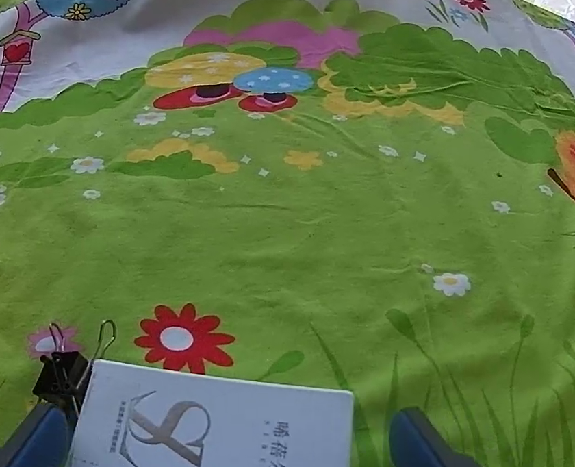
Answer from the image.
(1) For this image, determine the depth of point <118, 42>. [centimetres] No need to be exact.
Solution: 32 cm.
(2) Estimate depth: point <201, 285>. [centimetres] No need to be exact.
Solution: 18 cm.
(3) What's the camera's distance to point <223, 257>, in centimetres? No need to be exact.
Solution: 19 cm.
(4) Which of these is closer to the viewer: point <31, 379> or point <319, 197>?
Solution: Point <31, 379>.
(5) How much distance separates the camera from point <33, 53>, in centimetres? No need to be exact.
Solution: 30 cm.
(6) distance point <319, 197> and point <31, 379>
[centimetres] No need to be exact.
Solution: 16 cm.
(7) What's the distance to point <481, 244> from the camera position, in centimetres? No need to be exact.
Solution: 21 cm.
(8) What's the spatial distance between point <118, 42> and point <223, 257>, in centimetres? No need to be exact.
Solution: 25 cm.
